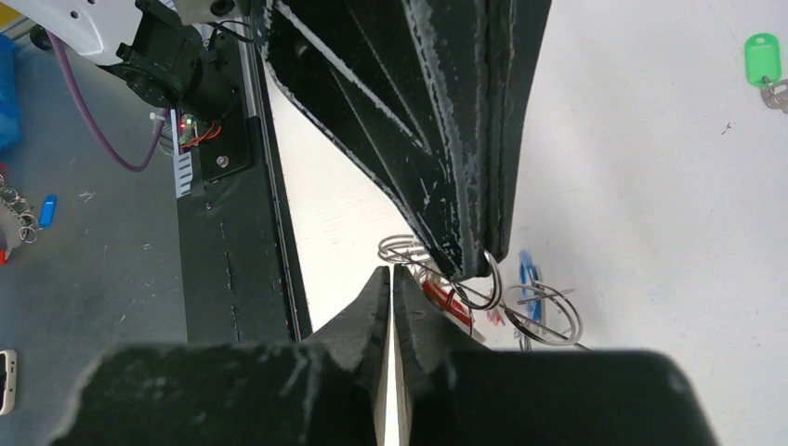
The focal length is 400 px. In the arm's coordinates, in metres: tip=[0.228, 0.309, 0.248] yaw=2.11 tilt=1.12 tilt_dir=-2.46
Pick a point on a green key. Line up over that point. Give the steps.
Green key: at (763, 60)
Where the gripper would land: (470, 299)
Error right in the picture ≈ 0.250 m
Error up in the picture ≈ 0.190 m
Picture right, in the arm's axes = (cos(yaw), sin(yaw)) = (cos(2.11), sin(2.11)) = (-0.513, 0.858)
Picture up, in the arm's axes = (-sin(yaw), cos(yaw)) = (-0.858, -0.513)
Move = error right * picture right + error up * picture up = 0.250 * (-0.513, 0.858) + 0.190 * (-0.858, -0.513) = (-0.291, 0.117) m
Goal = tip + move = (0.228, 0.309) + (-0.291, 0.117) = (-0.063, 0.426) m
Length of the move = sqrt((-0.291)^2 + 0.117^2) = 0.314 m
Lined up before the move (within 0.02 m)? 0.314 >= 0.02, so no
